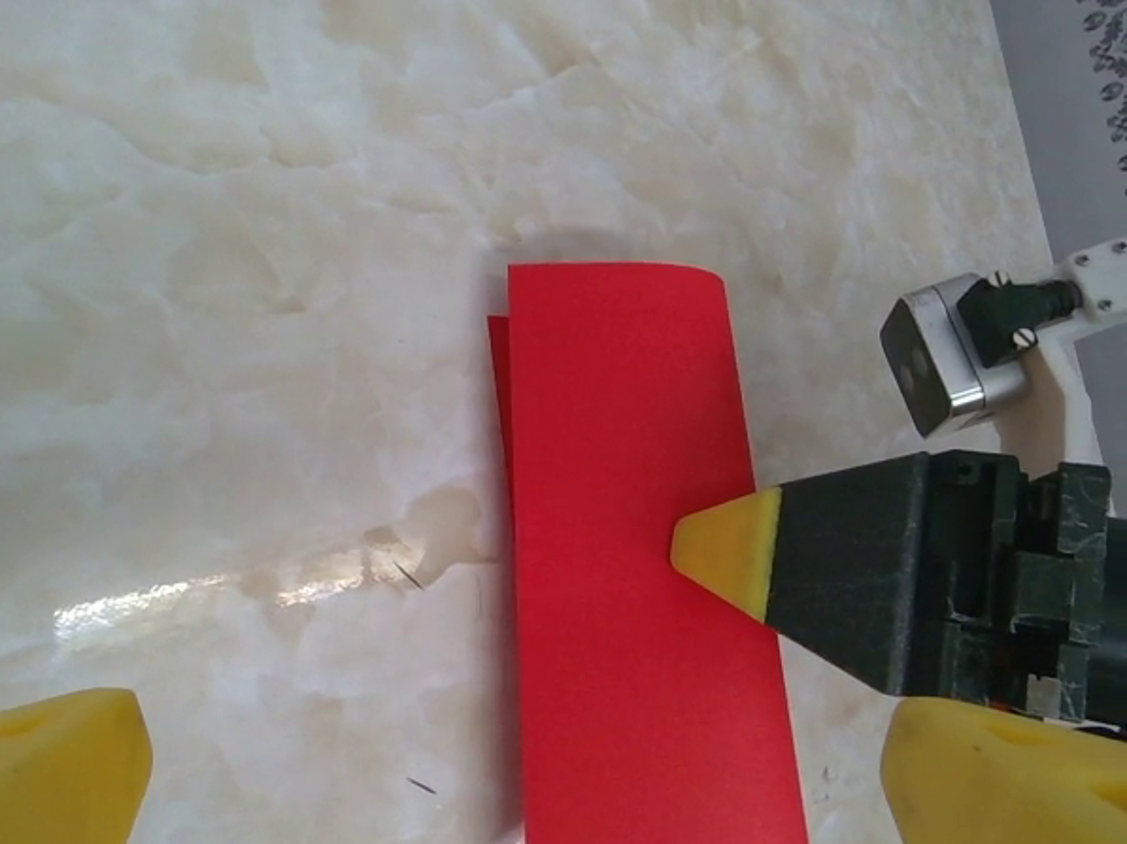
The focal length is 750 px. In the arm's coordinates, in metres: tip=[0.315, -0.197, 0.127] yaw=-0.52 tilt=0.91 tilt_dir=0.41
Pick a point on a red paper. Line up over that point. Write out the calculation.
Red paper: pixel (659, 759)
Going straight down, the gripper lands at: (231, 681)
Error right in the image ≈ 0.106 m
Error up in the image ≈ -0.022 m
Image right, in the arm's axes = (cos(yaw), sin(yaw)) = (cos(-0.52), sin(-0.52)) = (0.868, -0.497)
Image up, in the arm's axes = (-sin(yaw), cos(yaw)) = (0.497, 0.868)
Move = error right × image right + error up × image up = 0.106 × (0.868, -0.497) + (-0.022) × (0.497, 0.868) = (0.081, -0.072) m
Target = tip + move = (0.315, -0.197) + (0.081, -0.072) = (0.396, -0.269) m
Length of the move = √(0.081² + (-0.072)²) = 0.108 m
Lined up before the move (within 0.02 m)? 0.108 ≥ 0.02, so no
